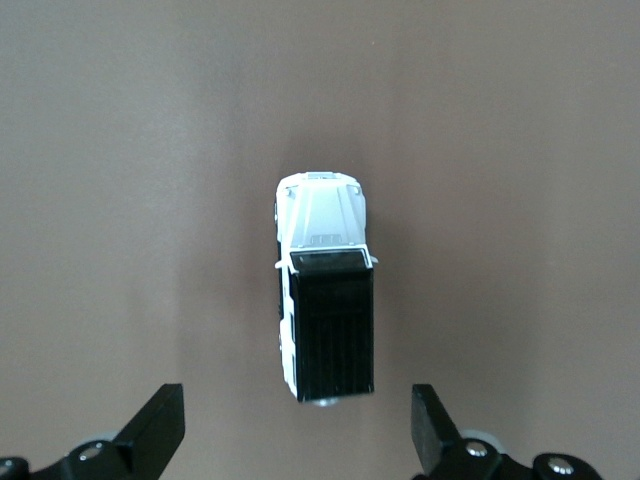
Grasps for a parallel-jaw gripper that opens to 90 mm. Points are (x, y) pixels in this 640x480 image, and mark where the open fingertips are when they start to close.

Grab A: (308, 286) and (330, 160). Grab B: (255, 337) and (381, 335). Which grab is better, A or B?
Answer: B

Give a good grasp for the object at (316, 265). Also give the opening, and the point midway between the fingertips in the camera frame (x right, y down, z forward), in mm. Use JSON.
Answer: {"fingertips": [[255, 280], [375, 276]], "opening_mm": 71, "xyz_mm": [-3, 20, 226]}

